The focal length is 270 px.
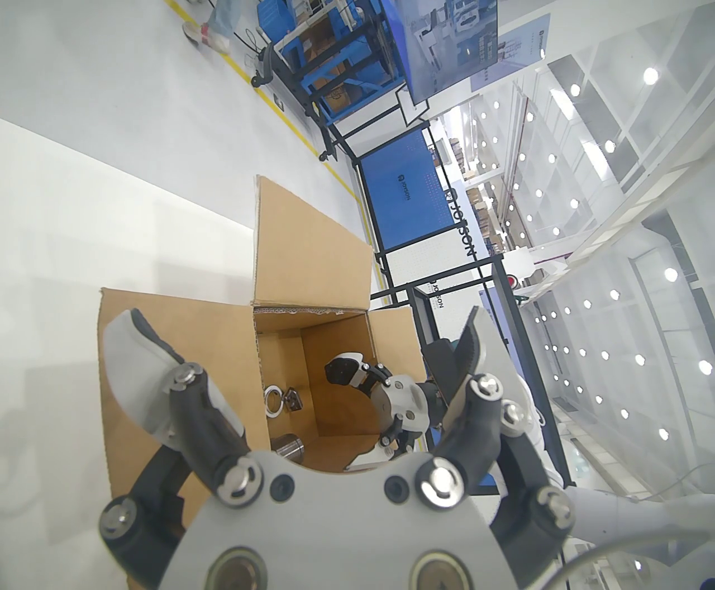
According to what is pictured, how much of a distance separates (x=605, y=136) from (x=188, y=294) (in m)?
4.802

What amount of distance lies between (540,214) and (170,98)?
5.493 metres

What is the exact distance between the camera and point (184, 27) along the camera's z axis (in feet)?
4.419

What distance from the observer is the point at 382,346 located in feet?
1.692

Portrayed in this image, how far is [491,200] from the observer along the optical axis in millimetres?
4749

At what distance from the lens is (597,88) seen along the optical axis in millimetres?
2798

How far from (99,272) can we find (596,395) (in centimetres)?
654.9

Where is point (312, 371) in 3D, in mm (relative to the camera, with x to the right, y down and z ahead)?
(-60, 148, 548)

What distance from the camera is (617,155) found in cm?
295.7

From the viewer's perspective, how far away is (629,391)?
377.9cm

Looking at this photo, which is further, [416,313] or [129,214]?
[416,313]

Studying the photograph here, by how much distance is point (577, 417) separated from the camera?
451.0cm

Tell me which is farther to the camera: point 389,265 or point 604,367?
point 604,367

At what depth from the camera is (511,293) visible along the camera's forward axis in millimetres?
915

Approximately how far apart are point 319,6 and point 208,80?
1699 millimetres

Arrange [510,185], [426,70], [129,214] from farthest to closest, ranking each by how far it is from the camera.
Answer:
[510,185], [426,70], [129,214]

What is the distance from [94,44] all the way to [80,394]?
1.440m

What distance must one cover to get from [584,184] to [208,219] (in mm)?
4890

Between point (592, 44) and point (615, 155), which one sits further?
point (615, 155)

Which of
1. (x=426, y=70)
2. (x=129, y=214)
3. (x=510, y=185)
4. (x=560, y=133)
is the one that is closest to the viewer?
(x=129, y=214)

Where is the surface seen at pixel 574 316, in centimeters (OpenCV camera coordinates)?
(416.3, 30.2, 460.2)

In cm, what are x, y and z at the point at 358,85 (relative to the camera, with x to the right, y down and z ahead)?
(17.3, -217.0, 262.6)

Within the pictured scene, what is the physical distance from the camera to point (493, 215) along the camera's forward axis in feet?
15.591
